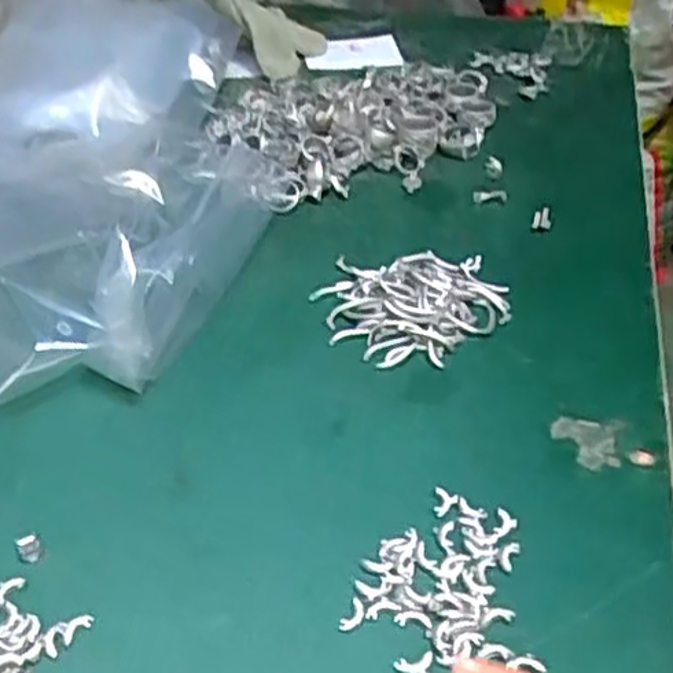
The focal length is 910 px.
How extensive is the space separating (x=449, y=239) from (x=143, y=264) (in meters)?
0.209

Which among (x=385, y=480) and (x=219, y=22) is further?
(x=219, y=22)

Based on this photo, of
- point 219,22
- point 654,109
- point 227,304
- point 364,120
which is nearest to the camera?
point 227,304

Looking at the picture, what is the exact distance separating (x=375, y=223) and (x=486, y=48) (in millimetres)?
252

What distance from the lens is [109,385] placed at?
17.32 inches

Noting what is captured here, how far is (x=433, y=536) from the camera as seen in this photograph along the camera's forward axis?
0.380 m

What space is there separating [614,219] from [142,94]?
0.334m

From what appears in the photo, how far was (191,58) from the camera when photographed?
0.676m

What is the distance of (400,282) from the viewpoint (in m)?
0.493

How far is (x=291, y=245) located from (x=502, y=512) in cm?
22.9

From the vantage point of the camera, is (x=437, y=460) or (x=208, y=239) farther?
(x=208, y=239)

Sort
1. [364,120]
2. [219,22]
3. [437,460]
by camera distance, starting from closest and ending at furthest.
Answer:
[437,460] < [364,120] < [219,22]

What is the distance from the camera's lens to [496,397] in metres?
0.445

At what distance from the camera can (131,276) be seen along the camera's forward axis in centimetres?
41.2

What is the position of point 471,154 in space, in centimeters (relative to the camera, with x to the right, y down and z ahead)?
(8.9, -11.9, 60.4)

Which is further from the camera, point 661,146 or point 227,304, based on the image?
point 661,146

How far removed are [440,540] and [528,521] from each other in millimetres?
39

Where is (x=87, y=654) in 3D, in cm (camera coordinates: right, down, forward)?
(-9.4, 12.0, 33.7)

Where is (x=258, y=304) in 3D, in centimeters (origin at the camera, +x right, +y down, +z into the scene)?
(-4.3, -1.8, 49.9)

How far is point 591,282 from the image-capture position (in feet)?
1.709

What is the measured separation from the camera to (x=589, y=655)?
0.341 metres

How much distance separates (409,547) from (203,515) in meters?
0.089

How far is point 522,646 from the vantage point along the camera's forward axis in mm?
343
